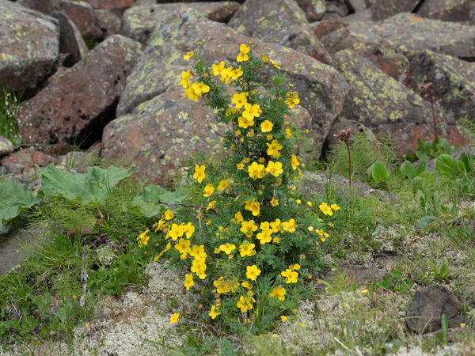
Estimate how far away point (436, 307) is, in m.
2.37
